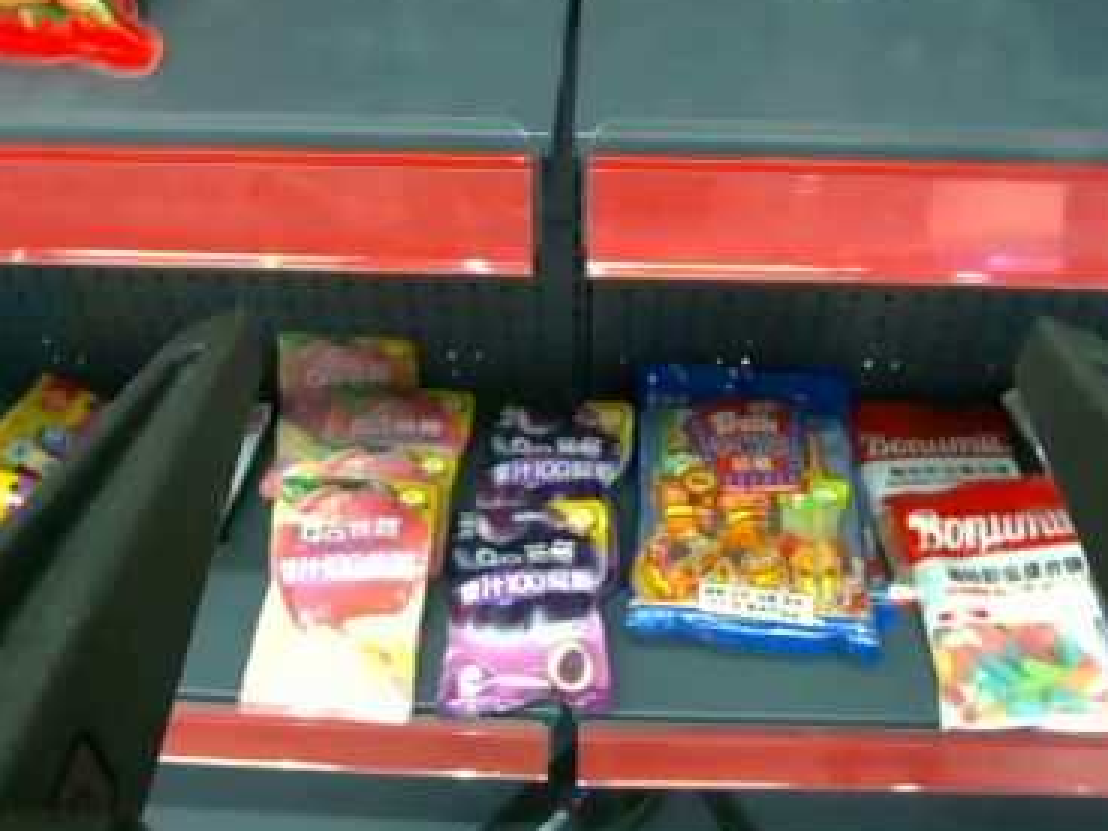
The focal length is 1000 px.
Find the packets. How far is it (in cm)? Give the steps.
Location: (754, 513)
Opposite edges: (639, 503), (861, 515)
Size in the image = √((861 - 639)² + (515 - 503)²) = 222 px
Physical size ≈ 15.1 cm
Depth = focal length · physical size / size in the image = 1000 · 15.1 / 222 = 68.0 cm
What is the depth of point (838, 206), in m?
0.323
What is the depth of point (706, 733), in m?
0.605
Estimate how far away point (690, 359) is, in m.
0.775
